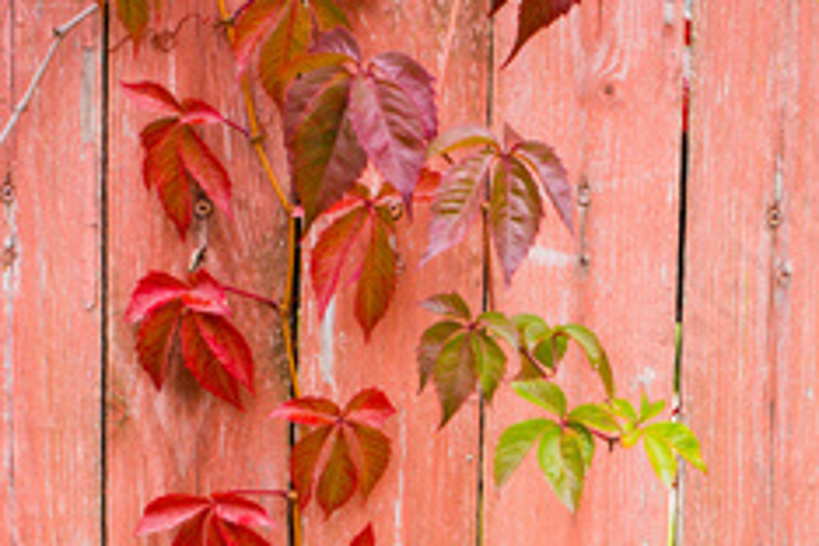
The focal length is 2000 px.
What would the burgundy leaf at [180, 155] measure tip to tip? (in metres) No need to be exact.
0.1 meters.

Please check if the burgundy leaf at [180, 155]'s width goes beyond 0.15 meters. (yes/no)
No.

